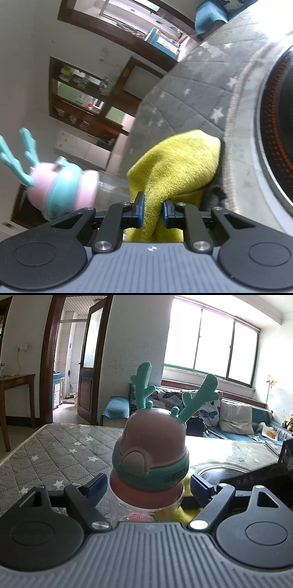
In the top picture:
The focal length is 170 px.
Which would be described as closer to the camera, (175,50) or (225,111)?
(225,111)

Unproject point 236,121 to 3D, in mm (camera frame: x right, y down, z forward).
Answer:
(113, -33, 192)

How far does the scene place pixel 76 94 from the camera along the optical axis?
3782mm

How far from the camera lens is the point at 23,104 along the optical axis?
2.996 m

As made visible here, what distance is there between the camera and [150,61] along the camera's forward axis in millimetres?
2142

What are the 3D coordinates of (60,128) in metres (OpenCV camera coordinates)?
(-2.276, -0.497, 4.084)

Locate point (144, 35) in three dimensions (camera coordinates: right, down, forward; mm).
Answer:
(-52, -2390, 3090)

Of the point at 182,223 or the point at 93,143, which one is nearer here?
the point at 182,223

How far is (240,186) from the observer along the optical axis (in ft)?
0.499

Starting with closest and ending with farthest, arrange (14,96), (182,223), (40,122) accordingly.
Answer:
(182,223) < (14,96) < (40,122)

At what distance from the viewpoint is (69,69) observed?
2573 mm

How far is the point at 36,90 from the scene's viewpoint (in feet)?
10.168

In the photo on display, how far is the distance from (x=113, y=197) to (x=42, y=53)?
3183mm

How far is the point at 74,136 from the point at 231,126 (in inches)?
159.98

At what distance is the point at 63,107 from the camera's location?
150.14 inches

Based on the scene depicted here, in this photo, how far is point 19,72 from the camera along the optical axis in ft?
7.314

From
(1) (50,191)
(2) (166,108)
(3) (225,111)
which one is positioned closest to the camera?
(1) (50,191)

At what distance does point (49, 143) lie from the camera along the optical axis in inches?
150.74

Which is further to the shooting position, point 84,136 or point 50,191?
point 84,136

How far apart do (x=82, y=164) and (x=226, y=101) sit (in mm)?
4231

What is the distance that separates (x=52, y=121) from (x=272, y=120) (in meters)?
4.706

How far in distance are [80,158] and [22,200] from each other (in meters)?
2.027

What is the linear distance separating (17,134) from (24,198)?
1639 millimetres
